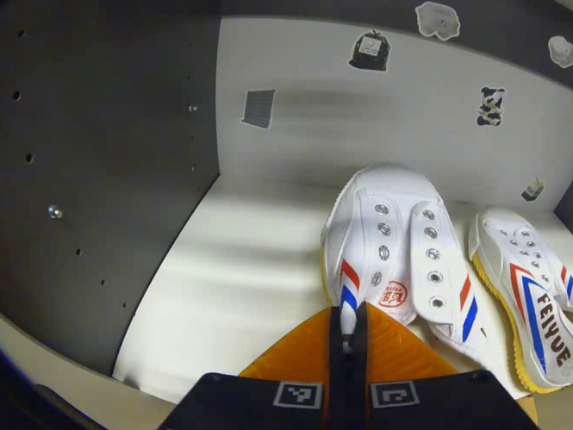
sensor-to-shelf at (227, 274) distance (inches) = 8.6
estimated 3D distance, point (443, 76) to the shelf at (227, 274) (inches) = 11.2
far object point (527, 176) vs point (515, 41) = point (527, 176)
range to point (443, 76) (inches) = 7.9
